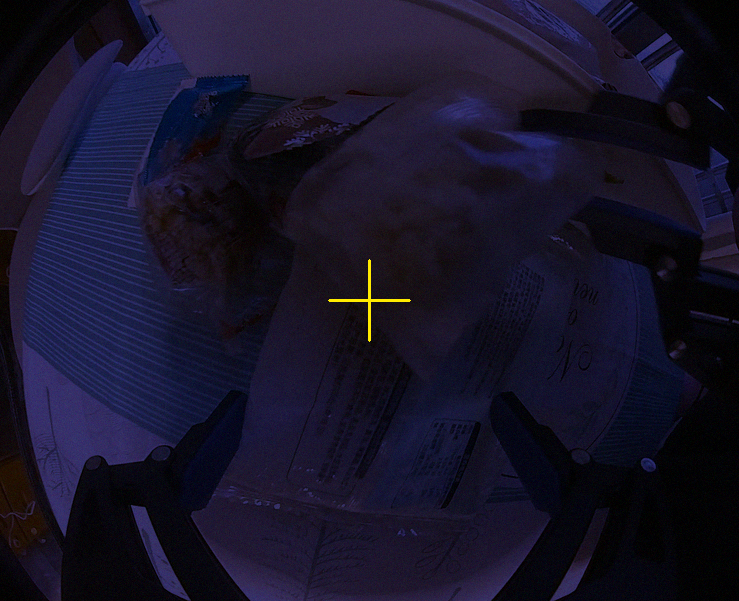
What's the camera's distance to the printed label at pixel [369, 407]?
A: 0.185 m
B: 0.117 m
B

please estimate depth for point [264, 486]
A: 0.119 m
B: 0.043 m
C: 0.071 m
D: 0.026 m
A

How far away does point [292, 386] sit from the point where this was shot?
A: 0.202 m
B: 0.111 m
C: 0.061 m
B

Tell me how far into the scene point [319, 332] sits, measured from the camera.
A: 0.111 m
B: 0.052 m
A

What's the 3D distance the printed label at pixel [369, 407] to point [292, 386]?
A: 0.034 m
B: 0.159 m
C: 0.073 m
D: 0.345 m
A

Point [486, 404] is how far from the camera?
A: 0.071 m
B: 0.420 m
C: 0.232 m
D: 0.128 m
D

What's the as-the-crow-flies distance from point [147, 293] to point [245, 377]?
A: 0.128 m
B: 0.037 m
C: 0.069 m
C

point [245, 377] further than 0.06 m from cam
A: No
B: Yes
B

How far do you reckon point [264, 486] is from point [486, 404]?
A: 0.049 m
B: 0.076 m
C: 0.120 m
C

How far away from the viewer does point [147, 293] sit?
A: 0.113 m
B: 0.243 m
A

